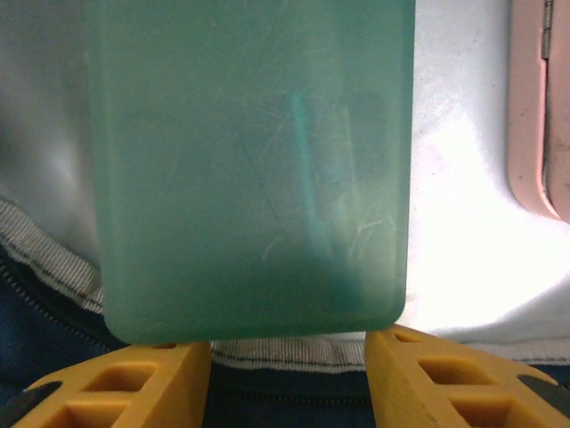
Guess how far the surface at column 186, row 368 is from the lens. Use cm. 7.4 cm
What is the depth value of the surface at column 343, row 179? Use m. 0.073 m
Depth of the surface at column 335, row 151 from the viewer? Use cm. 7.2 cm
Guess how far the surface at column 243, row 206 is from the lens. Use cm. 7.2 cm
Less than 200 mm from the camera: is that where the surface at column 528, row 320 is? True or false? True
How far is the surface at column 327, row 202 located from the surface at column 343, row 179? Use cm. 0.6 cm
